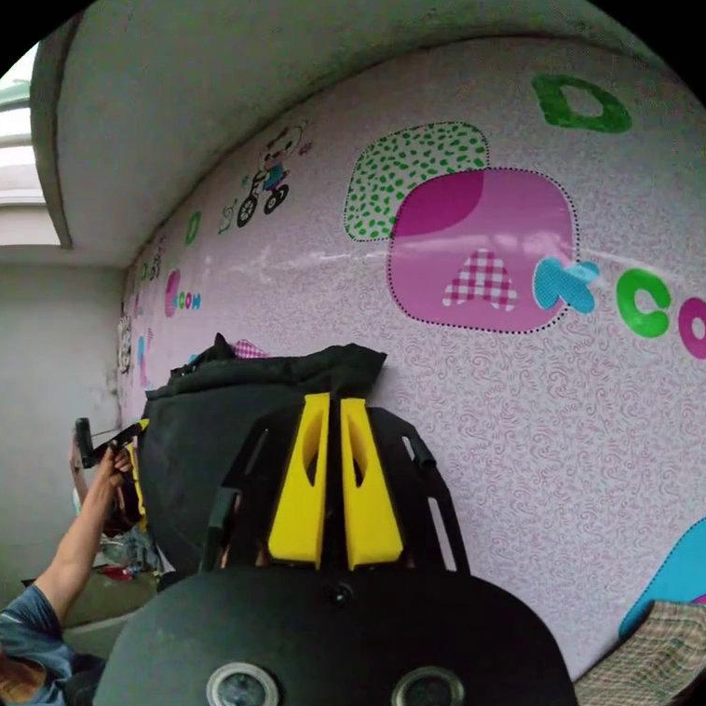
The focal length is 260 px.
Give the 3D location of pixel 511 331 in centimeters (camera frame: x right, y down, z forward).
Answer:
(10.2, -1.7, 15.2)

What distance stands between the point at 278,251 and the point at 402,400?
229 mm

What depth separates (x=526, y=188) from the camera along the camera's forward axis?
144 millimetres

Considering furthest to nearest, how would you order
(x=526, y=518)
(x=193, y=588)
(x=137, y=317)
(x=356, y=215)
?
1. (x=137, y=317)
2. (x=356, y=215)
3. (x=526, y=518)
4. (x=193, y=588)

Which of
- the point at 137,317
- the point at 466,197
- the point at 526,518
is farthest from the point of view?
the point at 137,317

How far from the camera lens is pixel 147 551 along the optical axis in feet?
2.755

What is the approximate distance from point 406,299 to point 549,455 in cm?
14.7

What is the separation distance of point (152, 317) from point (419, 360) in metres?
0.882

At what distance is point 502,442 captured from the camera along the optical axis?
148mm

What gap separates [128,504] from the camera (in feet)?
2.115

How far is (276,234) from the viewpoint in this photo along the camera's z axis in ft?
1.000

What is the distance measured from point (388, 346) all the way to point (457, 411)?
0.071 metres

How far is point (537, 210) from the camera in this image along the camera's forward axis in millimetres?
140

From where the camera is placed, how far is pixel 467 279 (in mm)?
170

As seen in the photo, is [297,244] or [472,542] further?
[297,244]

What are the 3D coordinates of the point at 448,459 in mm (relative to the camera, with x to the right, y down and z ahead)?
(69, 73, 168)

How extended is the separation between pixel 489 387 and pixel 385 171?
8.19 inches

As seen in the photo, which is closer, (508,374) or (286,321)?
(508,374)

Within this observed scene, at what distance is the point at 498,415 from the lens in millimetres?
152

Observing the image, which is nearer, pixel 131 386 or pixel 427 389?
pixel 427 389

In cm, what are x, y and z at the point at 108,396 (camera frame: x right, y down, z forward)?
(-158.3, 21.8, 122.3)

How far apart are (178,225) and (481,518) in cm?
88.3

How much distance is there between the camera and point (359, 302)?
22.3 cm
